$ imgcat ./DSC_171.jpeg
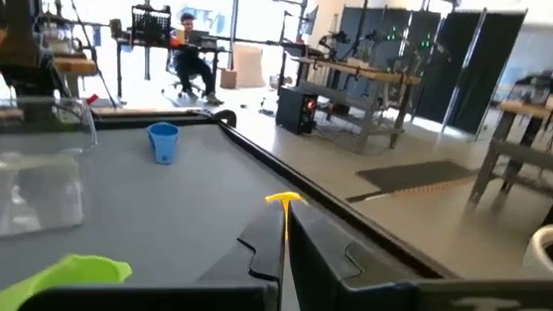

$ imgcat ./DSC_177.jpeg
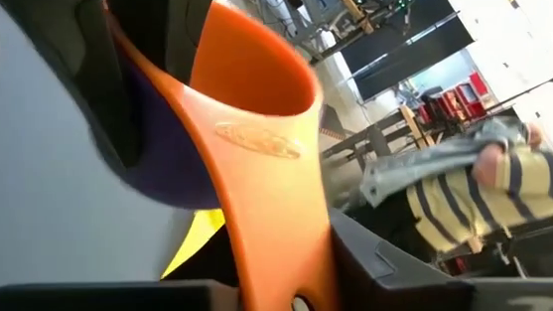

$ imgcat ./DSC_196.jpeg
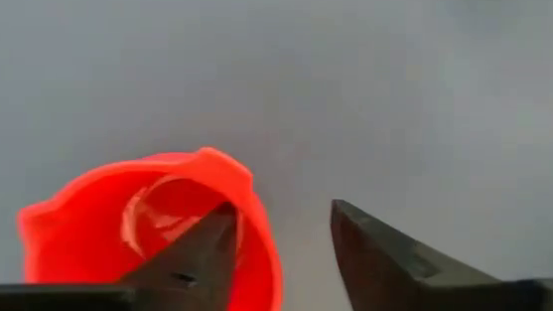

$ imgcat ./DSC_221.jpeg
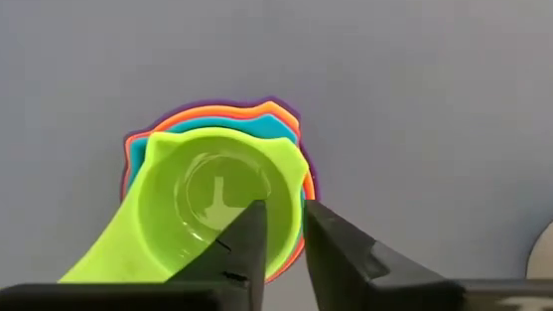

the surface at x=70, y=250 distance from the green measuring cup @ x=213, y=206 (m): 0.11
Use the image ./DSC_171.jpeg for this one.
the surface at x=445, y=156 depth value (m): 3.72
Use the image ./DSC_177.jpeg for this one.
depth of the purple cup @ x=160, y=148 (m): 0.10
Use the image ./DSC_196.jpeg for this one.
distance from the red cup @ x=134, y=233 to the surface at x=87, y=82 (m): 0.06
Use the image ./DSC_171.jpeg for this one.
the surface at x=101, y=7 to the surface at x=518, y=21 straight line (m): 5.18
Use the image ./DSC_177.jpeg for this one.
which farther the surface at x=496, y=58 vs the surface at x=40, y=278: surface at x=496, y=58
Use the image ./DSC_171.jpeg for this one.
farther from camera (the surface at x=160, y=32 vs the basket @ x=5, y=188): surface at x=160, y=32
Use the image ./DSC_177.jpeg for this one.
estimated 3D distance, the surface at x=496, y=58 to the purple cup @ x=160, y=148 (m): 4.90
